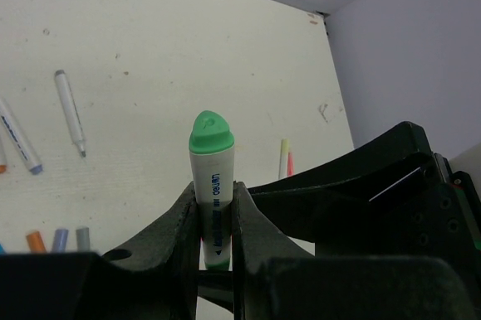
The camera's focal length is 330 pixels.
- Does the green cap at (212, 136) measure wider than 3 cm across?
= no
- At what distance from the camera does the green cap at (212, 136) appear (centimeters)?
= 9.2
- Kindly provide the distance between the white pen at (27, 152) and the orange cap at (34, 240). Report lengths in centimeters.
= 9.4
